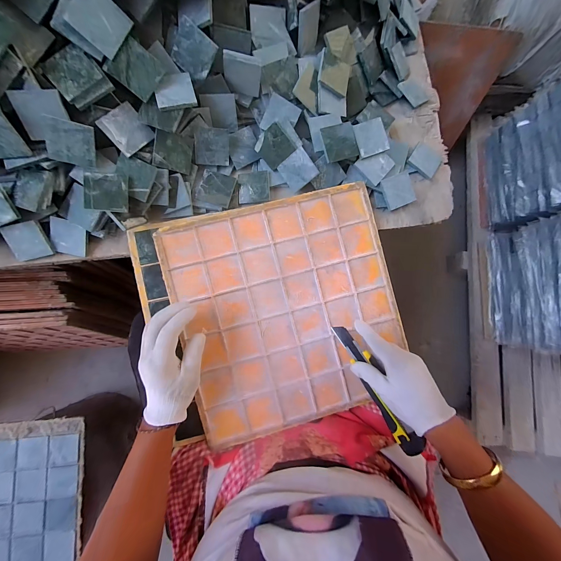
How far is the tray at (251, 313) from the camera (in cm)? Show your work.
Opposite edges: (143, 315), (384, 254)
True size parallel to the image plane ≈ 37.0 cm
Size in pixels = √((384 - 143)² + (315 - 254)²) = 249 px
Focal length ≈ 250 px
Depth = focal length × true size / size in pixels = 250 × 37.0 / 249 = 37.1 cm
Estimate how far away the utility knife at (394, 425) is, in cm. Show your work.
Opposite edges: (343, 327), (419, 455)
True size parallel to the image plane ≈ 20.1 cm
Size in pixels = √((419 - 343)² + (455 - 327)²) = 149 px
Depth = focal length × true size / size in pixels = 250 × 20.1 / 149 = 33.7 cm
